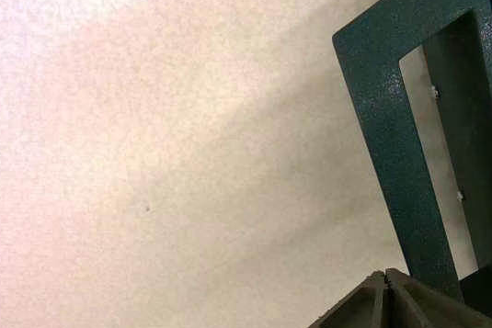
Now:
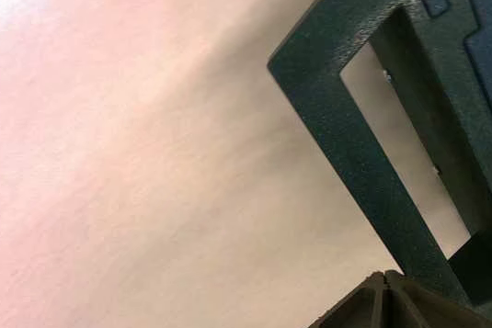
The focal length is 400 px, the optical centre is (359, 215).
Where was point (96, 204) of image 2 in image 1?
[251, 136]
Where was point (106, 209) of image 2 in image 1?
[259, 143]
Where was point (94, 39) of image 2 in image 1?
out of view
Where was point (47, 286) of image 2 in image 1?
[182, 212]
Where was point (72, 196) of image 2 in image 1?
[232, 124]
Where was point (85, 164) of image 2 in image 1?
[254, 93]
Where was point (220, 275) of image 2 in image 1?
[344, 231]
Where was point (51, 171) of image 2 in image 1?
[221, 95]
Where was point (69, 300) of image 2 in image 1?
[197, 231]
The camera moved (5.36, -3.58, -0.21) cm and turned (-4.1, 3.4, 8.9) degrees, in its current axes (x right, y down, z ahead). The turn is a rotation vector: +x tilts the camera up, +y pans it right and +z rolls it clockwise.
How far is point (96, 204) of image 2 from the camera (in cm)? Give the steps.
In image 1: (251, 136)
Lens distortion: small
Corrected for the turn = (251, 136) rotated by (4.1, -3.4, -8.9) degrees = (210, 124)
Disparity in x = 210 - 96 = 114 px
Pixels from centre = 210 - 359 = -149 px
Depth = (focal length * move right - pixels from centre * move ahead) / disparity = (400 * 5.36 - (-149) * (-0.21)) / 114 = (2144 - 31.29) / 114 = 2112.71 / 114 = 18.5 cm
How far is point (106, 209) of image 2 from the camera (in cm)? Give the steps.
In image 1: (259, 143)
Lens distortion: small
Corrected for the turn = (259, 143) rotated by (4.1, -3.4, -8.9) degrees = (219, 130)
Disparity in x = 219 - 106 = 113 px
Pixels from centre = 219 - 359 = -140 px
Depth = (focal length * move right - pixels from centre * move ahead) / disparity = (400 * 5.36 - (-140) * (-0.21)) / 113 = (2144 - 29.4) / 113 = 2114.6 / 113 = 18.7 cm
